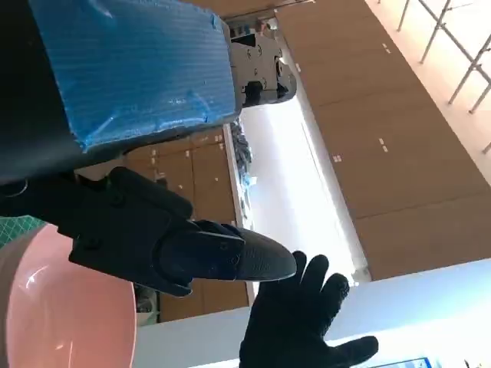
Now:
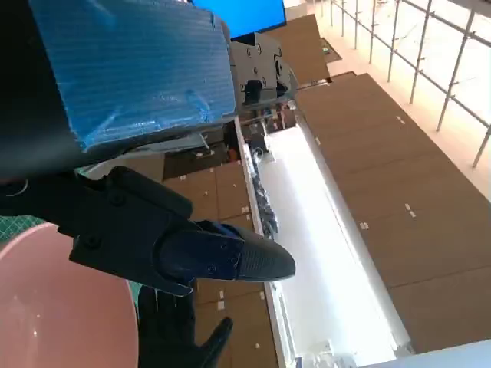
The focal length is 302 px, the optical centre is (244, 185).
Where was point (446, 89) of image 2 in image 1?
[437, 15]
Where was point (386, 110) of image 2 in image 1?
[372, 36]
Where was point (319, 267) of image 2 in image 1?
[290, 197]
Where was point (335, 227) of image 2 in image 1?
[308, 159]
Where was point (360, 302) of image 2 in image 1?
[326, 231]
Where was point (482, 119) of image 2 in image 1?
[467, 51]
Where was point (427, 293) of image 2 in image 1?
[388, 224]
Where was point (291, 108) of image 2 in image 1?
[271, 28]
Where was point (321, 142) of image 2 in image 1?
[301, 69]
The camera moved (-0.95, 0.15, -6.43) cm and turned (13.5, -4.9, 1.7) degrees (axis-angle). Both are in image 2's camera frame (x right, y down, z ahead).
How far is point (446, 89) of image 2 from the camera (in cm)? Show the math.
In image 1: (437, 15)
Lens distortion: small
Without the rotation = (437, 15) rotated by (-13.5, 4.9, -1.7) degrees = (449, 87)
Shift in x = 449 - 446 = 3 px, too small to triangulate
Depth ≈ 316.2 cm
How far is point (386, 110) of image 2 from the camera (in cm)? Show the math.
In image 1: (372, 36)
Lens distortion: small
Without the rotation = (372, 36) rotated by (-13.5, 4.9, -1.7) degrees = (388, 109)
Shift in x = 388 - 386 = 2 px, too small to triangulate
Depth ≈ 282.3 cm
